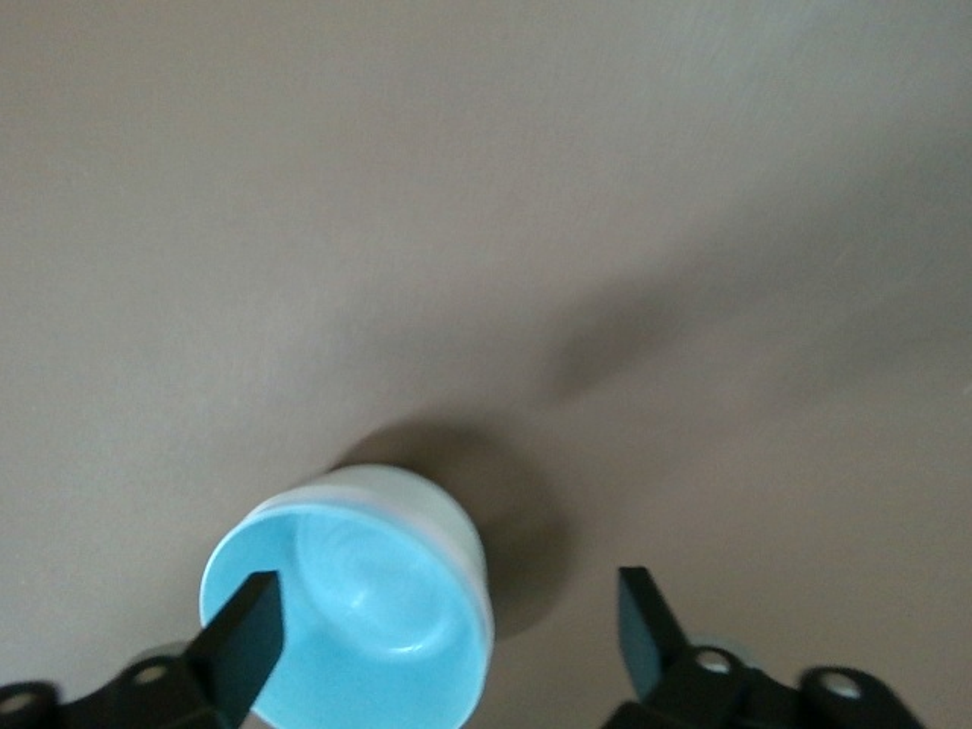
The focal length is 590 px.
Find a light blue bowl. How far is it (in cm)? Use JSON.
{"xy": [375, 555], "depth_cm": 26.4}
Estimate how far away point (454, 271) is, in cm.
24.7
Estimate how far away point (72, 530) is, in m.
0.318
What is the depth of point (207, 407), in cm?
28.3
